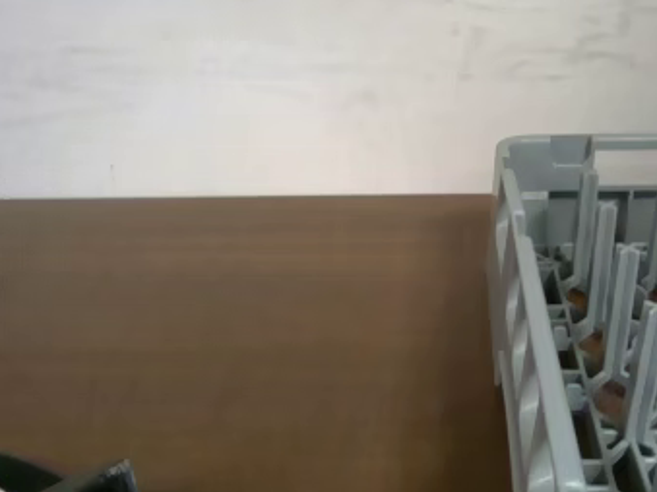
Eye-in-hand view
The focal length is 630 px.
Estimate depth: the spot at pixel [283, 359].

41.3cm

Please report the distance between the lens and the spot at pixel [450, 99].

57.5cm

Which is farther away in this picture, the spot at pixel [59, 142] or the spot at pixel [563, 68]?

the spot at pixel [59, 142]

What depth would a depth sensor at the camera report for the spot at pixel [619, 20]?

51.6cm

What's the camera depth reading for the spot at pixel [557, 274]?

44.5cm

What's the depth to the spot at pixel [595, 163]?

45.4cm

